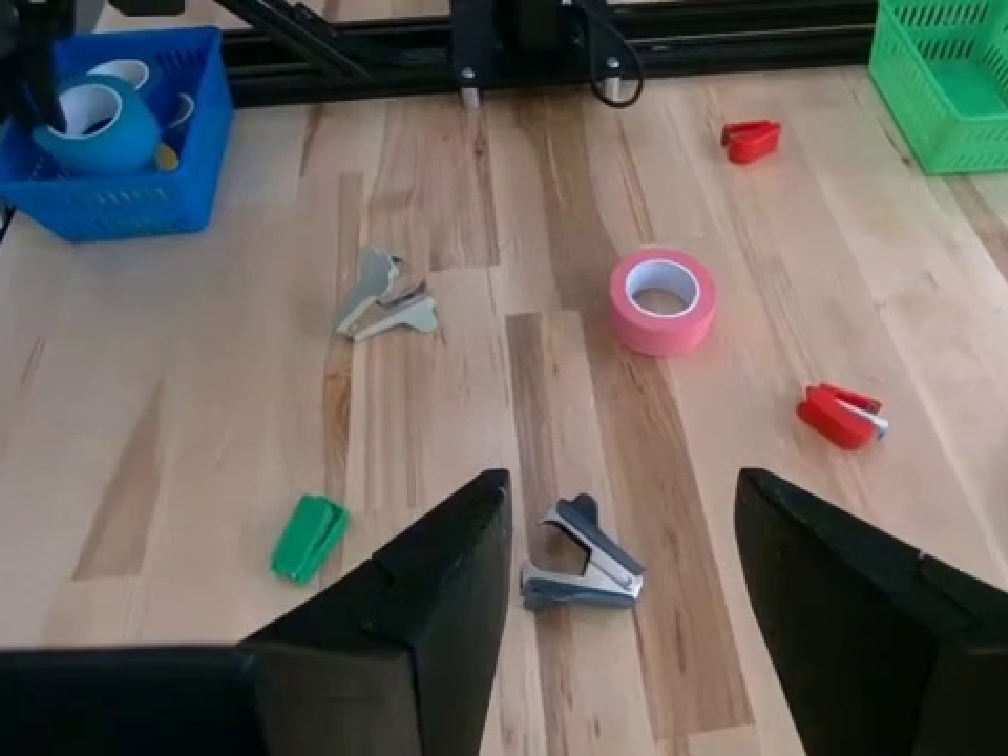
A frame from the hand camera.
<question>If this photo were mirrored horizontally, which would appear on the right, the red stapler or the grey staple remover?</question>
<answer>The grey staple remover</answer>
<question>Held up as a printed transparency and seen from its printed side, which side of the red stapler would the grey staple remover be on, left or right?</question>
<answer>Left</answer>
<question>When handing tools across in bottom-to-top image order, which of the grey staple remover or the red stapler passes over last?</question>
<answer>The red stapler</answer>
